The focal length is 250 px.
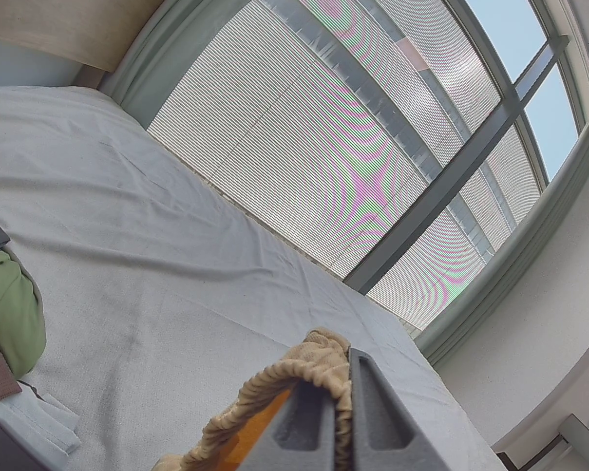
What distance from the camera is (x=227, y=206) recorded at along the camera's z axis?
993 mm

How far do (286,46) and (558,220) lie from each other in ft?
7.717

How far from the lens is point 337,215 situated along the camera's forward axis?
1332 mm

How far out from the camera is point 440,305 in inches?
63.52

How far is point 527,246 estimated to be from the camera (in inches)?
55.00

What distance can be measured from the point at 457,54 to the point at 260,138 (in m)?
1.251

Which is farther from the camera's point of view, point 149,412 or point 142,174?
point 142,174

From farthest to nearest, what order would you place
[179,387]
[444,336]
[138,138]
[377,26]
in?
[444,336] → [377,26] → [138,138] → [179,387]

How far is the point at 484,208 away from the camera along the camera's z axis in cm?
139.4

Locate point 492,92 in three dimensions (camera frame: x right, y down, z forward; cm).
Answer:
(127.0, -94.4, 118.3)

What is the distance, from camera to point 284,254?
102.9 centimetres

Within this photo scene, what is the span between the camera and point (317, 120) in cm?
111.8

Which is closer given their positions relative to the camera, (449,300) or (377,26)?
(377,26)

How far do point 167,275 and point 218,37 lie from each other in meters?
1.029

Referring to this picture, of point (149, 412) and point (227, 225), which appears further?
point (227, 225)

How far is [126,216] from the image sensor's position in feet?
1.566

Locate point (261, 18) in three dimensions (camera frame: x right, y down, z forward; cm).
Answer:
(-18.1, -95.0, 89.6)

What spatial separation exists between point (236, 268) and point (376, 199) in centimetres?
95.7

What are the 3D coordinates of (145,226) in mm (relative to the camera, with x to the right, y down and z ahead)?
(-316, -17, 506)

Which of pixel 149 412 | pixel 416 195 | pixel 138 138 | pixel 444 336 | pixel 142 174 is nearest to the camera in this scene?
pixel 149 412

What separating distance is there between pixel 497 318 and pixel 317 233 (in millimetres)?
1561

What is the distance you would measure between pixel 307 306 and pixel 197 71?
3.424 ft

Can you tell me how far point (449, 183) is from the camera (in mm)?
1259
